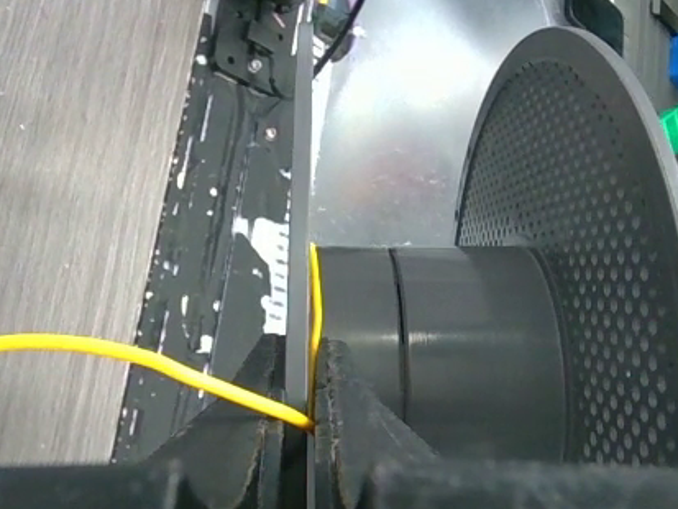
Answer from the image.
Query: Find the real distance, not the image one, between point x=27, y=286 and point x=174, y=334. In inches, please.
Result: 4.3 in.
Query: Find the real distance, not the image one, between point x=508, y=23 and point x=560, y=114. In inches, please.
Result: 28.0 in.
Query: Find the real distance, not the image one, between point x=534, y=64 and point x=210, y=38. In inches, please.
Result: 16.3 in.
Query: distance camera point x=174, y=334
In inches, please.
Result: 19.9 in.
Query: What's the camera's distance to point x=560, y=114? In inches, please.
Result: 6.5 in.
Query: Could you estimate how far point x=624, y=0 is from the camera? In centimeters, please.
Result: 284.9 cm.
